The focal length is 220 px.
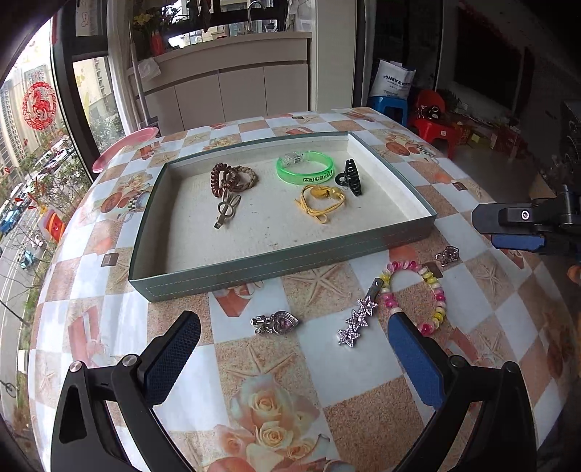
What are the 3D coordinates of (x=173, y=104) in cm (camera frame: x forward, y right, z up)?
(106.3, -76.9, 92.3)

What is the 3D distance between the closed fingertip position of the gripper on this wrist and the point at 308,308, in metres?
0.044

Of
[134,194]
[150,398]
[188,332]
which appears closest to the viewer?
[150,398]

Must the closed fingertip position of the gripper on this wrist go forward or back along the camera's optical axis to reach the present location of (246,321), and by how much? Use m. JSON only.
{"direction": "forward", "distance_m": 0.034}

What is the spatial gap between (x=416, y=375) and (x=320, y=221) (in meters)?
0.174

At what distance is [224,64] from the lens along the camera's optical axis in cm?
97.1

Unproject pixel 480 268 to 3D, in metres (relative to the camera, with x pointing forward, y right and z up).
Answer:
(0.185, 0.210, -0.023)

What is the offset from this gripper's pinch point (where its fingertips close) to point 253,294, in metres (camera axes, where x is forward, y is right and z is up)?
(0.049, -0.032, -0.003)

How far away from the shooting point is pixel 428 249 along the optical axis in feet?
0.675

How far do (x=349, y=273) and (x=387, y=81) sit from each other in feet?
5.426

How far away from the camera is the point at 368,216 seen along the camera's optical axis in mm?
231

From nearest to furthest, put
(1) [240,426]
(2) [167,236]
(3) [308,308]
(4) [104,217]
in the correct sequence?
1. (1) [240,426]
2. (3) [308,308]
3. (2) [167,236]
4. (4) [104,217]

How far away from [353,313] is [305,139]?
0.858 feet

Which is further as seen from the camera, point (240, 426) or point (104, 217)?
point (104, 217)

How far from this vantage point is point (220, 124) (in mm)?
461

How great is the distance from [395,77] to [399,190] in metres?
1.545

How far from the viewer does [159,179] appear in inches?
9.81

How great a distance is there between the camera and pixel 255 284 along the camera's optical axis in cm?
18.6

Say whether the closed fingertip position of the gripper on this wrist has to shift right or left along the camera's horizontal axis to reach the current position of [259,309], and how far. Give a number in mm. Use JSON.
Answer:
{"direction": "left", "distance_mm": 26}

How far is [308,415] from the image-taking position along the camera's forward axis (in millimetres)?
118

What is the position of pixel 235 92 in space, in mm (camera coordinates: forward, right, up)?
(1141, -369, 997)

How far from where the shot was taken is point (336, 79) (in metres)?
1.106

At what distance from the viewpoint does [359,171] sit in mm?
292

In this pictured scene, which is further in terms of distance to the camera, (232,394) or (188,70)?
(188,70)

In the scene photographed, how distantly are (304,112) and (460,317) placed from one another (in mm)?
535

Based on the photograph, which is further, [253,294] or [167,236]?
[167,236]

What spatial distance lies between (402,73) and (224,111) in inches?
49.35
